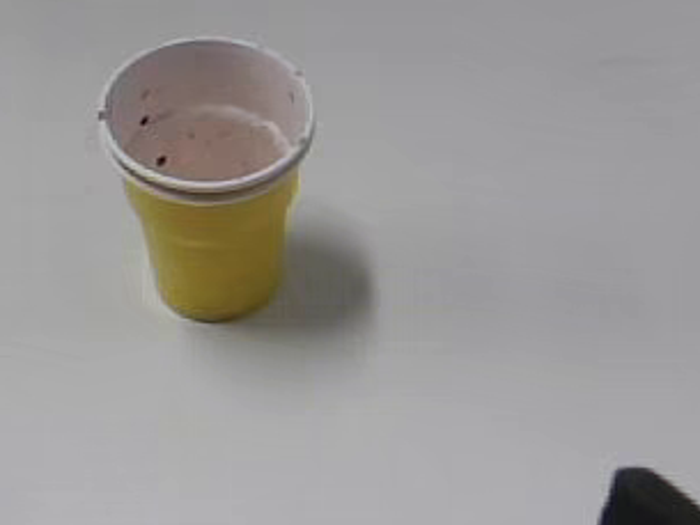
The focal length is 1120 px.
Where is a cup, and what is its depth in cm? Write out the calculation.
Location: (205, 115)
Opposite edges: (178, 42), (272, 293)
Size in the image = sqrt((272 - 178)^2 + (293 - 42)^2) = 268 px
Actual size: about 9.2 cm
Depth = focal length * actual size / size in the image = 1120 * 9.2 / 268 = 38.4 cm
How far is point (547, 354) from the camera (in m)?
0.400
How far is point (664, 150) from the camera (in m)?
0.463
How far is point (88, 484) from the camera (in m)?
0.365
